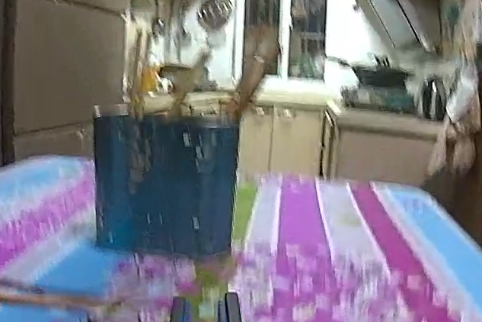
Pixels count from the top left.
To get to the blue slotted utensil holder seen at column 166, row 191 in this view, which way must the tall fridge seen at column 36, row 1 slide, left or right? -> right
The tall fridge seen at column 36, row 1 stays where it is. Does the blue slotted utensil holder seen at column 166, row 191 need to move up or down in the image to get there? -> up
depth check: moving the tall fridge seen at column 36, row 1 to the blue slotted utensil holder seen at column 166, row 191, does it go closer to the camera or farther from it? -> closer
